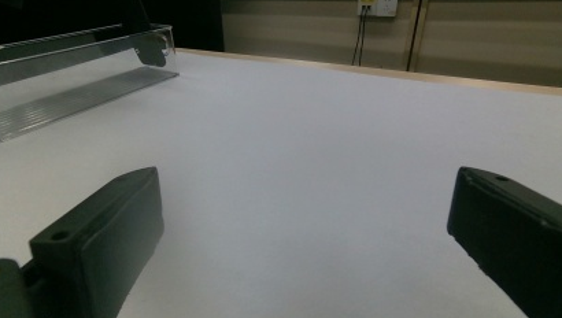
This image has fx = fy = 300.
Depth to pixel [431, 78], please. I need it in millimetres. It's 467 mm away.
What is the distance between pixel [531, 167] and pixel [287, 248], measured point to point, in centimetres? Straight line: 20.4 cm.
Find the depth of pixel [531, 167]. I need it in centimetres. Roughly 23.3 cm from the viewpoint.
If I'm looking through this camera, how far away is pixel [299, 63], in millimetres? It's 558 mm away.
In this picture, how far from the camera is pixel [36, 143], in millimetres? Close to 299 mm.
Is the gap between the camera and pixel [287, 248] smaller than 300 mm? yep
